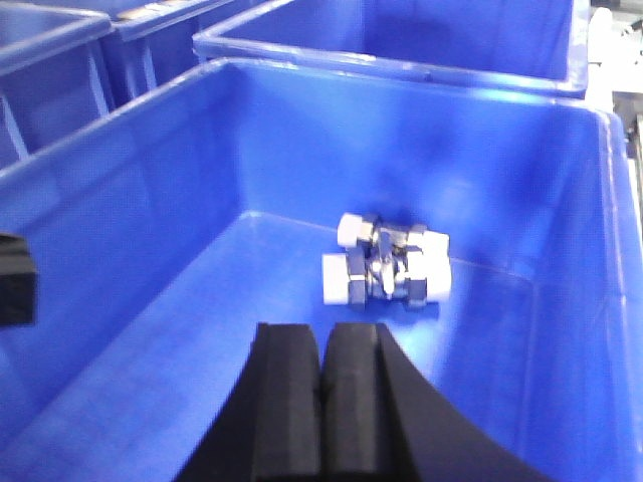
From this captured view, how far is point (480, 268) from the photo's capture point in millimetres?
448

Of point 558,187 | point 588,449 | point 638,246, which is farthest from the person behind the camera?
point 558,187

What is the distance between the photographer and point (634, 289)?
0.215 metres

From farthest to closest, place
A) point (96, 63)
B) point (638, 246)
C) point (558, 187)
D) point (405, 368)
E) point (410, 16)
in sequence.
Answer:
point (410, 16) > point (96, 63) > point (558, 187) > point (638, 246) > point (405, 368)

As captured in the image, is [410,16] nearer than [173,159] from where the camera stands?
No

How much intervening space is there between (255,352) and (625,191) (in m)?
0.254

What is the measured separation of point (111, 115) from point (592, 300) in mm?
314

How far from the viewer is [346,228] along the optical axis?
0.437m

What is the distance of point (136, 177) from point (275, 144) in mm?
144

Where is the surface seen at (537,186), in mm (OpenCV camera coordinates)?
(170, -30, 393)

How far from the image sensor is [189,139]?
0.415 m

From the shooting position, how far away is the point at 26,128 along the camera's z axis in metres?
0.455

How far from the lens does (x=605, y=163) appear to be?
11.96 inches

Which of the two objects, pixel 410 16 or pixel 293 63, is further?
pixel 410 16

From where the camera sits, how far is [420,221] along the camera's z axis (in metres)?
0.453

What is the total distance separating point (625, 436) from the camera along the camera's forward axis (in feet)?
0.546

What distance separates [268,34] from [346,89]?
0.207 metres

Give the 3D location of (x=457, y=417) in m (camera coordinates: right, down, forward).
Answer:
(0.022, 0.031, 0.080)

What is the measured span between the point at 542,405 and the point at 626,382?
0.448ft

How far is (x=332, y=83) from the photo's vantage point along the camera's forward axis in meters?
0.414

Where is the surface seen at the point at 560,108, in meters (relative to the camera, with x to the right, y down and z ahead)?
(0.171, -0.083, 0.358)

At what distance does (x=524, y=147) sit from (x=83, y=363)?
0.361m

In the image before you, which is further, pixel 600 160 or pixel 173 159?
pixel 173 159
